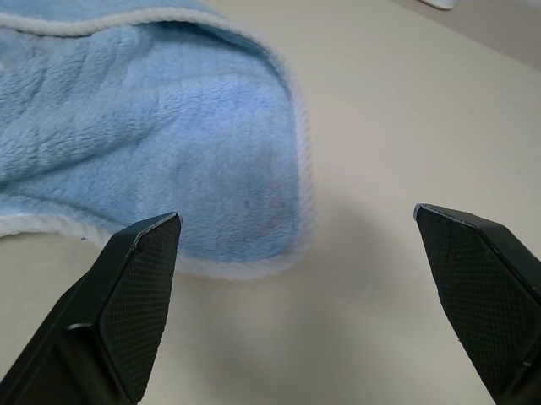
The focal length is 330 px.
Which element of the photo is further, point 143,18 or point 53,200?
point 143,18

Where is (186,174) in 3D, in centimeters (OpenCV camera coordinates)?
(-3.8, -1.3, 16.1)

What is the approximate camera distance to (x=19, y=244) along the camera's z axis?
13.3cm

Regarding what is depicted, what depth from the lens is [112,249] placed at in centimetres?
7.1

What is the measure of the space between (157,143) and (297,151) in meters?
0.076

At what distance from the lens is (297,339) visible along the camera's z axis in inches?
4.95

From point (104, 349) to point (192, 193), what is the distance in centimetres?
10.3

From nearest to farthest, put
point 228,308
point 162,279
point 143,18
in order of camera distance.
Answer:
point 162,279
point 228,308
point 143,18

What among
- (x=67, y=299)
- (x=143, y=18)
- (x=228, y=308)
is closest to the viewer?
(x=67, y=299)

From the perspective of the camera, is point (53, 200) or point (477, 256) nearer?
point (477, 256)

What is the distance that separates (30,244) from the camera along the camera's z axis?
0.134m

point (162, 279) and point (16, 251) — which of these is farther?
point (16, 251)

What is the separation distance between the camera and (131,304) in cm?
6.7

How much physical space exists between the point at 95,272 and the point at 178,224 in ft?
0.123

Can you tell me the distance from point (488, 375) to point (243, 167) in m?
0.130

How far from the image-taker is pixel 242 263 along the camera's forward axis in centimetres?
14.6

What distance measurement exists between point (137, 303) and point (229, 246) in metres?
0.080

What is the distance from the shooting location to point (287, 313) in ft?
0.440

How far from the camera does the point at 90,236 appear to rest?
136 millimetres

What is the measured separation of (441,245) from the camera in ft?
0.290

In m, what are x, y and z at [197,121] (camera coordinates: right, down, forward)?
(-0.037, -0.044, 0.178)

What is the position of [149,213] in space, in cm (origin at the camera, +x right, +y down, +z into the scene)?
(-5.1, 0.5, 14.6)

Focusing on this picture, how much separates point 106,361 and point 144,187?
10.2 cm
